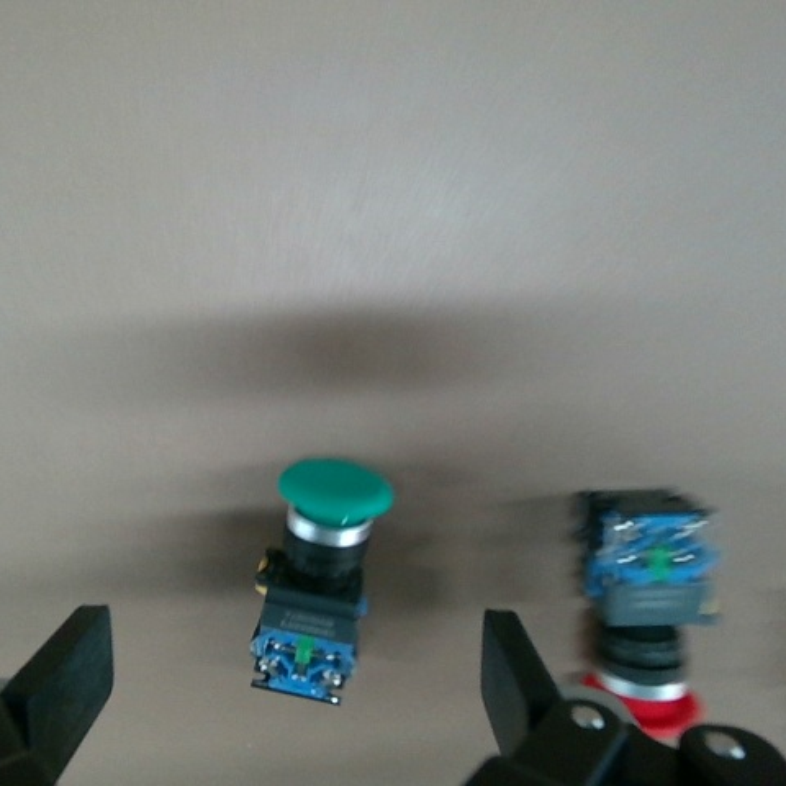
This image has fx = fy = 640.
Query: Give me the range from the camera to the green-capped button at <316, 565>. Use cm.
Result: The camera is 21.4 cm from the green-capped button at <316, 565>.
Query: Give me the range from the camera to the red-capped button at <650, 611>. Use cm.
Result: The camera is 20.8 cm from the red-capped button at <650, 611>.
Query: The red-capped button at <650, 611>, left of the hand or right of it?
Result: My answer: right.
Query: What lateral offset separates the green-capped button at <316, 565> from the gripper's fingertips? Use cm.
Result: Something like 0.2 cm to the right.
